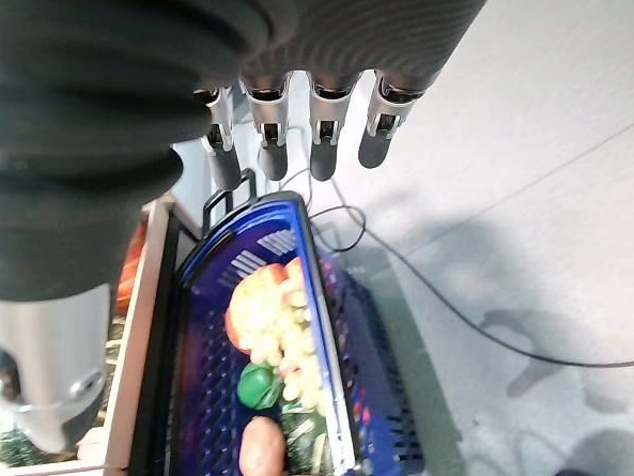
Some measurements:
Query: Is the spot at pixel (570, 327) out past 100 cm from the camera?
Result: No
